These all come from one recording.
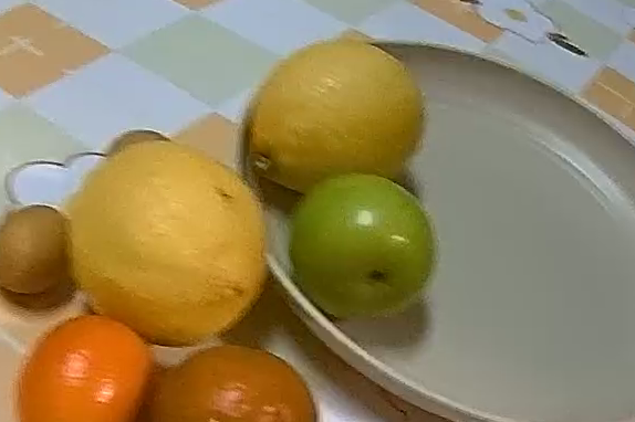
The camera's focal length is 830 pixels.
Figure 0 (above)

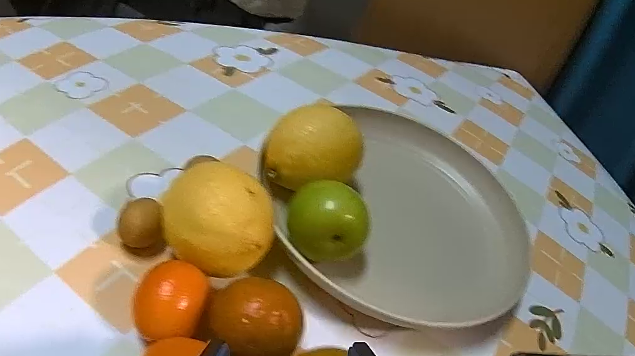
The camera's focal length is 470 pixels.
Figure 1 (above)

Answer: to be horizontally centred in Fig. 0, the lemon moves right.
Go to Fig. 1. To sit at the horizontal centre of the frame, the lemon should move right.
